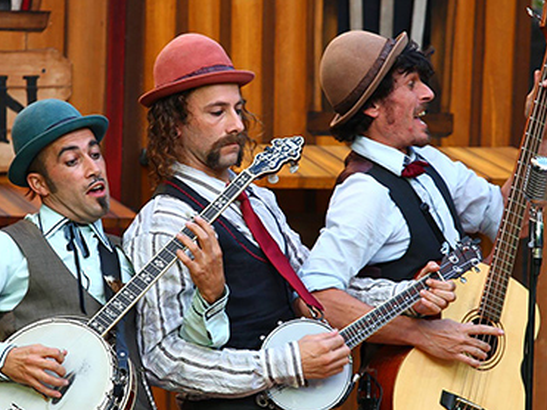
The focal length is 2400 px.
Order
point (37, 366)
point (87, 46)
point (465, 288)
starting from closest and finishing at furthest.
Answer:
point (37, 366), point (465, 288), point (87, 46)

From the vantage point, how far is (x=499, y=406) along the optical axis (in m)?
7.79

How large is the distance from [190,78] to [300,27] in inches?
113

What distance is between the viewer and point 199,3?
33.7 ft

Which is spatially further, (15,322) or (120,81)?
(120,81)

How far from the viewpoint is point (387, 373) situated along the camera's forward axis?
7.69m

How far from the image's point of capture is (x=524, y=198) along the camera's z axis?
804 cm

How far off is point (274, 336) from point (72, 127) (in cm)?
90

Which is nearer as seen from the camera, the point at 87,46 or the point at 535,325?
the point at 535,325

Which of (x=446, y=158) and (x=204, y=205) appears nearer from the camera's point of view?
(x=204, y=205)

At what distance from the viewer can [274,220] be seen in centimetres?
788

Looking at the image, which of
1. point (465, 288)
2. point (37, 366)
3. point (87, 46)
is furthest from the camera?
point (87, 46)

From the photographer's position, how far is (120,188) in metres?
10.1

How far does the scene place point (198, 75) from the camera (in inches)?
299

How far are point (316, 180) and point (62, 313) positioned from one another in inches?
109

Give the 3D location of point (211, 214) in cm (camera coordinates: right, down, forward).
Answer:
(-18, 3, 705)

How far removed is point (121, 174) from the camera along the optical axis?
400 inches

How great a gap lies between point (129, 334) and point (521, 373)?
1.43m

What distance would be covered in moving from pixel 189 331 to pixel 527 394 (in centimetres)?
119

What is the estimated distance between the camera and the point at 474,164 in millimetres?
9832

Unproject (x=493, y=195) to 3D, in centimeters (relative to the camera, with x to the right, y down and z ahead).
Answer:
(78, -3, 855)

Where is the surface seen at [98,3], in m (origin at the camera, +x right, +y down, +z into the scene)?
(-0.73, -0.84, 9.97)

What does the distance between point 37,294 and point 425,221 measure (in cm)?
156
